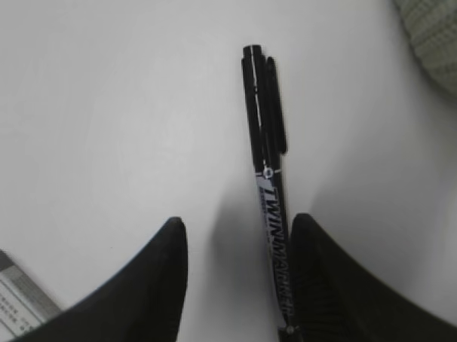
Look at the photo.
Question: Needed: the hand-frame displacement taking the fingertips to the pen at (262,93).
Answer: 10 mm right, 40 mm up and 40 mm forward

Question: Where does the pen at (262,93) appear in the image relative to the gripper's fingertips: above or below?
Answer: above

